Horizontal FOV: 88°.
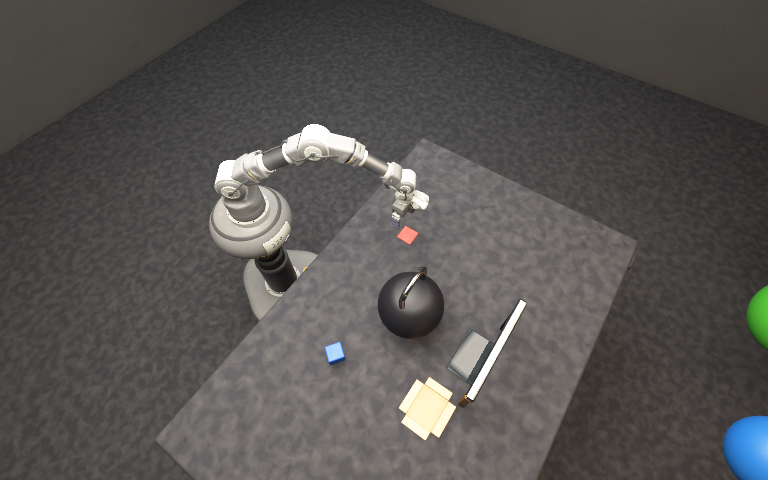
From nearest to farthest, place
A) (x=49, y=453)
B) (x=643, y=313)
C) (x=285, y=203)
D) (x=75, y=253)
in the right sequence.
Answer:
(x=285, y=203), (x=49, y=453), (x=643, y=313), (x=75, y=253)

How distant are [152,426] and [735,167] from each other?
4.165 meters

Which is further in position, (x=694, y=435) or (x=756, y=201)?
(x=756, y=201)

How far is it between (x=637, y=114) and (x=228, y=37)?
3.729 metres

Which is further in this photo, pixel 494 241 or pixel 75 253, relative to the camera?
pixel 75 253

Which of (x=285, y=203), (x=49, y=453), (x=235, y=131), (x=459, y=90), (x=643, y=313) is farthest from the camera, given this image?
(x=459, y=90)

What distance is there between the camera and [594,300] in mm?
1554

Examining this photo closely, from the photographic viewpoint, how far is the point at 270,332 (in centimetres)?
149.9

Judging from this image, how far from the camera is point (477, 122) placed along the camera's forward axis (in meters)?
3.180

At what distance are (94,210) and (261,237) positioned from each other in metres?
1.966

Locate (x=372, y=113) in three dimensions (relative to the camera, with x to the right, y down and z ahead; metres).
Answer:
(-0.094, -1.039, 3.246)

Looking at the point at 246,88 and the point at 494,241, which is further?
the point at 246,88

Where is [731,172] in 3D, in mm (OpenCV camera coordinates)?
(2538, -493, 2887)

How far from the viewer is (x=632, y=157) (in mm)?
2971

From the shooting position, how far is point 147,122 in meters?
3.216

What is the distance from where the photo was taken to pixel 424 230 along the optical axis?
1.730 metres

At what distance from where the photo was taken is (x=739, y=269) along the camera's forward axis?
248.1 cm

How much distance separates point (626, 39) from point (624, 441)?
306.8 centimetres

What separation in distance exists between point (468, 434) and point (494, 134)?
94.40 inches

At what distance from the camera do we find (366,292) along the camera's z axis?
1580 mm

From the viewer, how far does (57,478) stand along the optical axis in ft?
6.338

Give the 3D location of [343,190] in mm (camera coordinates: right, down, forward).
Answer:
(-291, -355, 2835)

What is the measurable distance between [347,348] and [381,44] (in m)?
3.195
